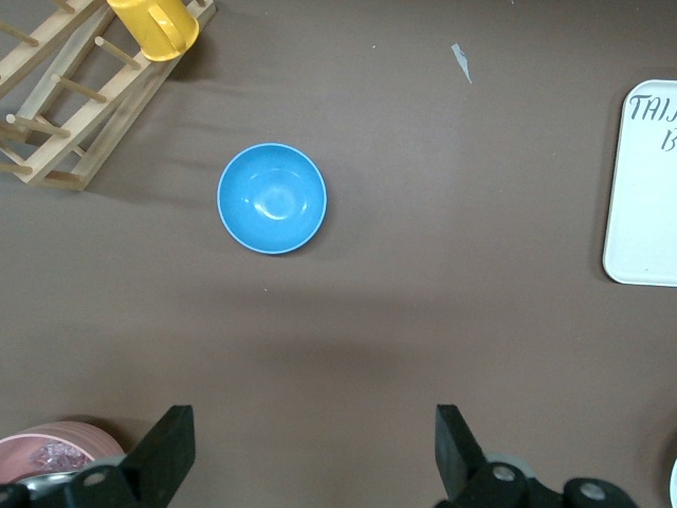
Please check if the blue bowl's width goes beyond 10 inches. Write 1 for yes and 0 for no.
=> 0
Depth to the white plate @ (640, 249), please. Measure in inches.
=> 21.7 inches
